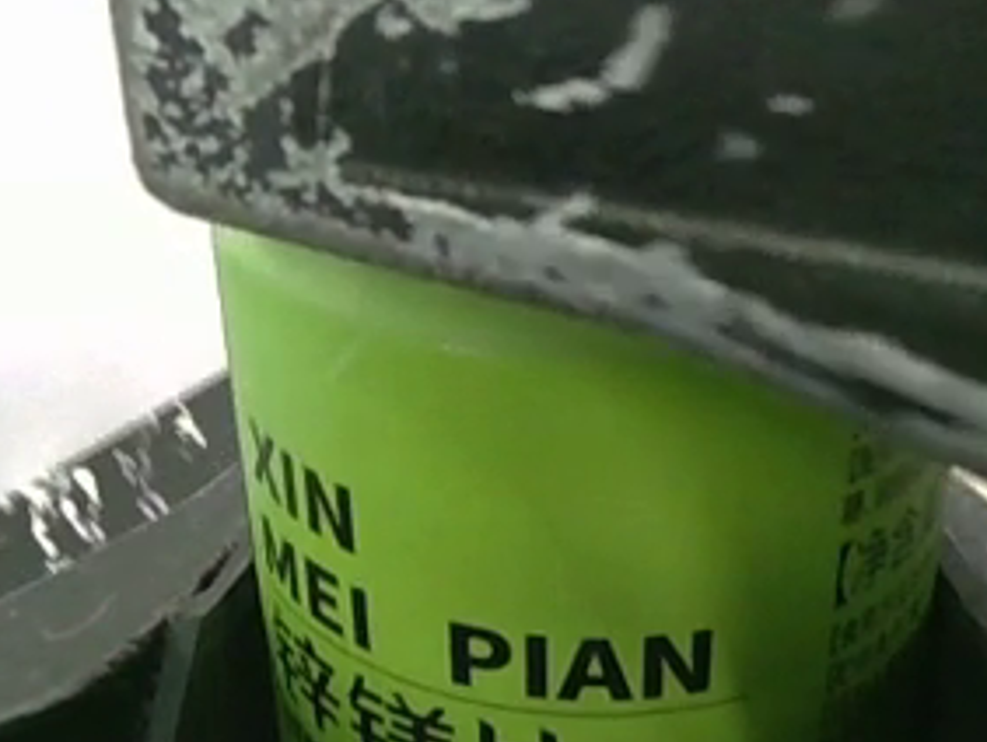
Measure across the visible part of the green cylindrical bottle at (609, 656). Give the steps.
True span ≈ 4.4 cm
Endpoints: (274, 656), (918, 656)
Span in the image = 918 - 274 = 644 px
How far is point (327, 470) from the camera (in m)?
0.082
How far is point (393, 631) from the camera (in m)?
0.084
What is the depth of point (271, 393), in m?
0.085
